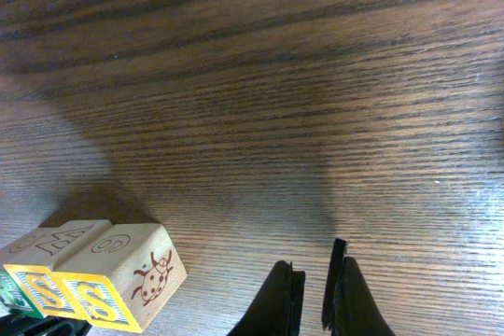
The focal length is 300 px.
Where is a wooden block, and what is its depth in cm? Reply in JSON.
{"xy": [122, 276], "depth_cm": 11.2}
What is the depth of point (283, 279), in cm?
7.6
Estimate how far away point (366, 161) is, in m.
0.091
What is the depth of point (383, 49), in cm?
7.6
